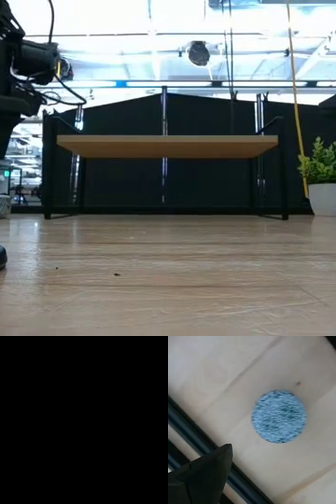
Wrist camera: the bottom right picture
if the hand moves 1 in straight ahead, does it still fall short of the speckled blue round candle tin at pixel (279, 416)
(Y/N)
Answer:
Y
